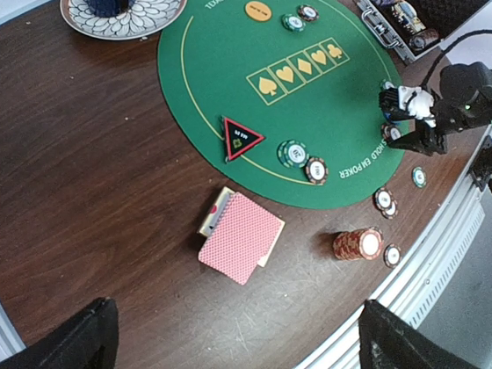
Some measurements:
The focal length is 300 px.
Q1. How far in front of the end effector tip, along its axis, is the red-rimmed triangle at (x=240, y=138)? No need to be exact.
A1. It's 12 inches.

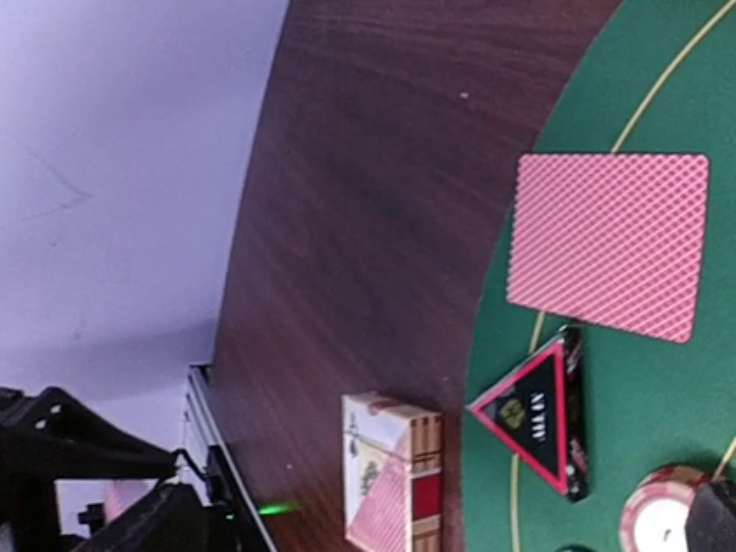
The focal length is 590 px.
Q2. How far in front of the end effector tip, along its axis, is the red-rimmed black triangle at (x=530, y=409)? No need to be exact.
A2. It's 4 inches.

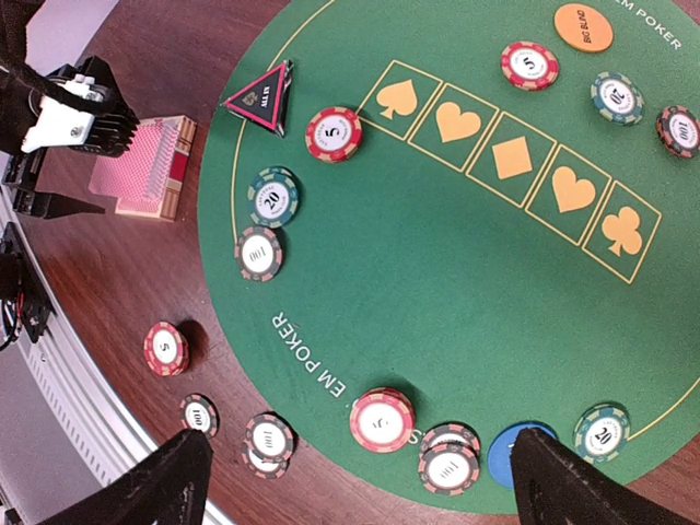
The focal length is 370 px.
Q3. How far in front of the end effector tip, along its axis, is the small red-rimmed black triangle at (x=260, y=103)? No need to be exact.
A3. It's 9 inches.

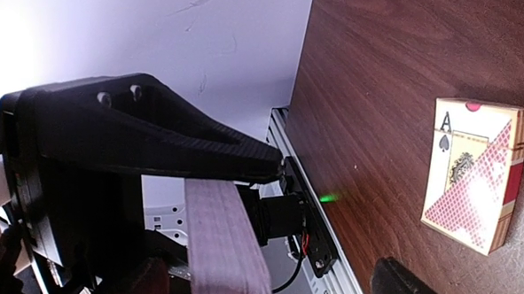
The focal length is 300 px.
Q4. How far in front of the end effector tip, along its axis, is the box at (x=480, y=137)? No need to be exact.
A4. It's 3 inches.

